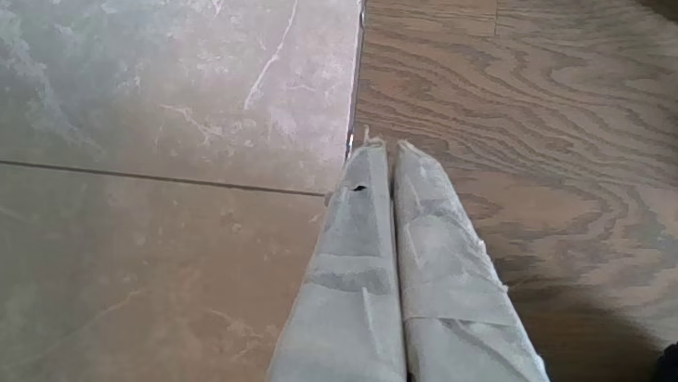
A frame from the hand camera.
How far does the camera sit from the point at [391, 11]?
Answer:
The camera is 58.9 cm from the point at [391, 11].
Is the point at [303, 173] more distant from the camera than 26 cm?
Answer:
Yes.
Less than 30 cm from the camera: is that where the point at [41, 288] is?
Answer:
No.
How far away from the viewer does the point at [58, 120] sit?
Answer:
It's about 58.4 cm away.
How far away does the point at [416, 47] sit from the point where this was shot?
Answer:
Roughly 58.9 cm from the viewpoint.
